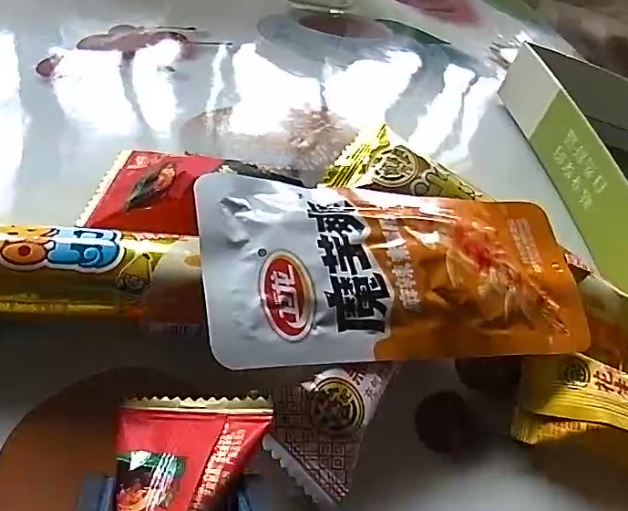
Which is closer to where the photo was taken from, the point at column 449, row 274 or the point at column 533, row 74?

the point at column 449, row 274

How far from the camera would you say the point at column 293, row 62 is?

roughly 249 mm

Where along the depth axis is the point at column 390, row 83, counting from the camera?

roughly 262 mm

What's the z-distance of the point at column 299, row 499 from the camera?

roughly 127 mm

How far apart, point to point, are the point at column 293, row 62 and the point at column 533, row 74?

roughly 119 mm

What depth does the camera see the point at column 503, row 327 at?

roughly 154 mm

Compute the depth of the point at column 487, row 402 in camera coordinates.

roughly 163 mm

